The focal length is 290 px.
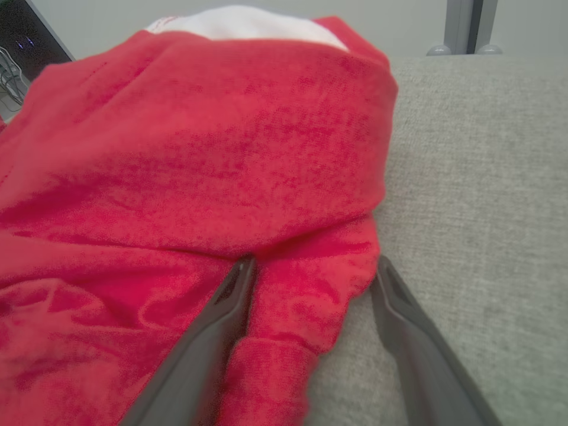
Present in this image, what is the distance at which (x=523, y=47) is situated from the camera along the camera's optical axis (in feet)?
1.32

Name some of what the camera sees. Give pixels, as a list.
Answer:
- red garment (196, 148)

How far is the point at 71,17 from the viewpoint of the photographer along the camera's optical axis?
77.4 centimetres

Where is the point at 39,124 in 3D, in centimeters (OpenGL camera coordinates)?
(-9.6, 3.5, -12.3)

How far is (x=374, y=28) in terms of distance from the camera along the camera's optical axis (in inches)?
18.99

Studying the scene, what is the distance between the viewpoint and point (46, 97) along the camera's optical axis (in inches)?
5.34

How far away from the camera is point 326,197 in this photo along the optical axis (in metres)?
0.09

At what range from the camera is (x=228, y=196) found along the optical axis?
96mm

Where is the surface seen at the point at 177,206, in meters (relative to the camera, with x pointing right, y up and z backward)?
(-0.035, 0.002, -0.100)

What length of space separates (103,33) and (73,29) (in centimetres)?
10.6

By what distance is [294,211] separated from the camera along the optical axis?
91mm

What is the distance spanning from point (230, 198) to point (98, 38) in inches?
36.96

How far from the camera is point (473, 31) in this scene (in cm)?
43.1
